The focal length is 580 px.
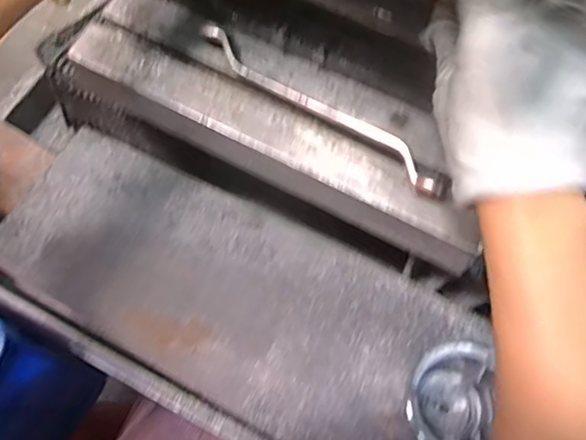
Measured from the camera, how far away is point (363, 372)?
51.1cm

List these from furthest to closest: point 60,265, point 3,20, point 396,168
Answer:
point 60,265
point 396,168
point 3,20

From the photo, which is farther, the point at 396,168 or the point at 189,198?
the point at 189,198

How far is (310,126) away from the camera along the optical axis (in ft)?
1.394

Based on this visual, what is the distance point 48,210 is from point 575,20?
476 mm

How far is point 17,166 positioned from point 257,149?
306 mm

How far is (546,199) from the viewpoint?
0.869 ft

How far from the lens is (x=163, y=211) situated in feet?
1.849

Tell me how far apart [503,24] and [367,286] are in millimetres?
316

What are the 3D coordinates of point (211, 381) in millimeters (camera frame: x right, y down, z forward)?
(-71, 142, 505)

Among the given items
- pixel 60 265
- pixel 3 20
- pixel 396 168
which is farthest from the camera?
pixel 60 265

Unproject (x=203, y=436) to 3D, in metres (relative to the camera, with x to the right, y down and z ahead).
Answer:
(-0.102, 0.247, 0.656)

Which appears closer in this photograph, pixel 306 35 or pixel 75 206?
pixel 306 35

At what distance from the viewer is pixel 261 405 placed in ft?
1.631

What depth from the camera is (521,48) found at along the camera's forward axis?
261 mm

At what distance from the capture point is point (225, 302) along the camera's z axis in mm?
532

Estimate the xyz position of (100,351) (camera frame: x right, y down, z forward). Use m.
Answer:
(-0.190, 0.130, 0.568)

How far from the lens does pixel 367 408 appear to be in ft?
1.641

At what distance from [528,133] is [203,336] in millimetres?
348

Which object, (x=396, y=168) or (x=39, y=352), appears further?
(x=39, y=352)

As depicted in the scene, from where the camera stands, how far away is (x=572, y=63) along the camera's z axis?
266mm

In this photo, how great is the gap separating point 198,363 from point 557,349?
32.8 centimetres

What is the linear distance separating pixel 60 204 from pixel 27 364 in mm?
155
